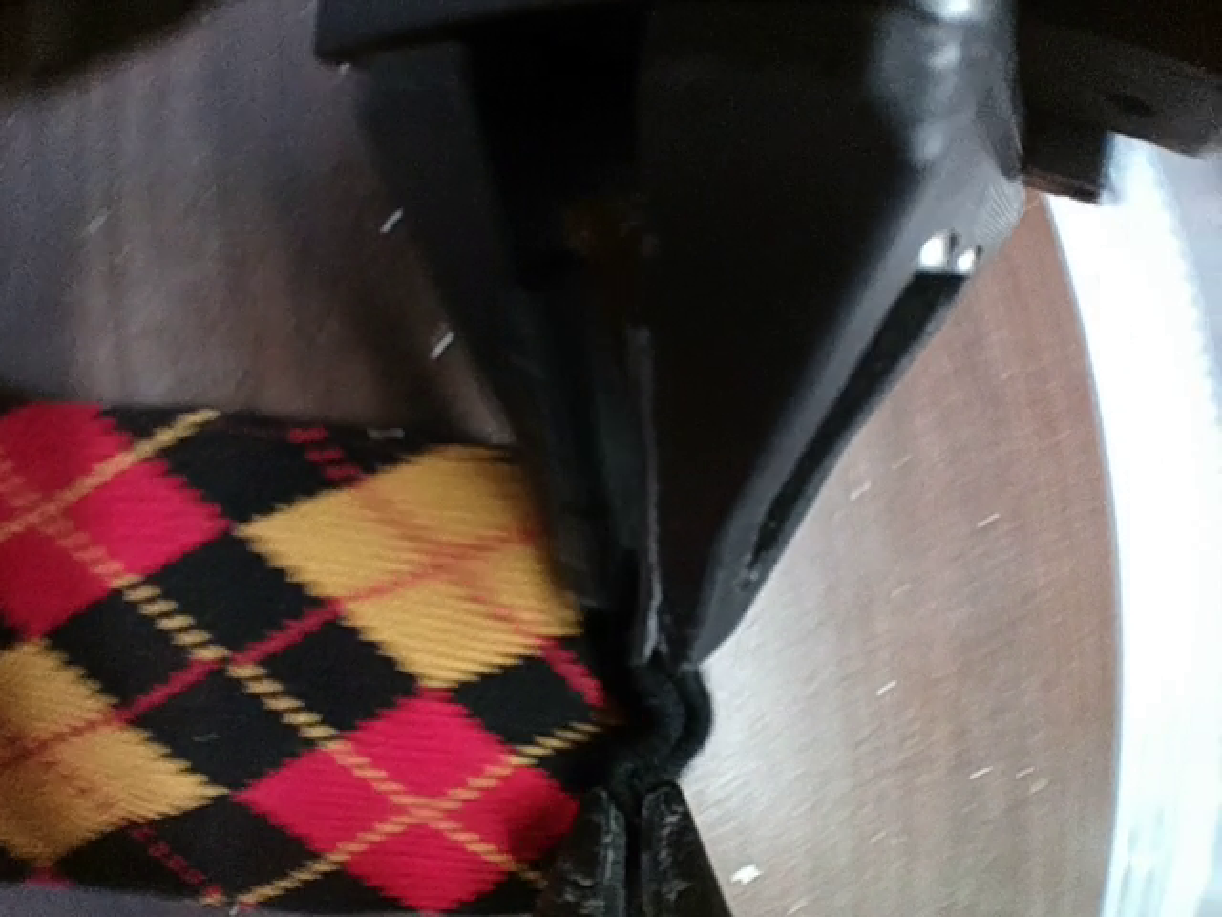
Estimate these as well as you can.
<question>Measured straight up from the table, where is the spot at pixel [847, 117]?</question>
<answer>7.5 centimeters</answer>
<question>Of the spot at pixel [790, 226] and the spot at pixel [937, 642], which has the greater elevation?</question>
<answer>the spot at pixel [790, 226]</answer>
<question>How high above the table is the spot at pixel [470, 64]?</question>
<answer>5.3 centimeters</answer>
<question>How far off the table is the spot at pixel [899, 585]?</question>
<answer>0.0 centimeters</answer>
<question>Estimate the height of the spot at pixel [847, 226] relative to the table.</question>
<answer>7.1 centimeters</answer>
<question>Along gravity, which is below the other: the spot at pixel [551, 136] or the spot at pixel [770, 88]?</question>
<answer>the spot at pixel [551, 136]</answer>
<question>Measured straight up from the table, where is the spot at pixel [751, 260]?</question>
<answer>6.4 centimeters</answer>
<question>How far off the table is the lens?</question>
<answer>9.8 centimeters</answer>
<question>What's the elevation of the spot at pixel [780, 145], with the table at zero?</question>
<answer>7.1 centimeters</answer>
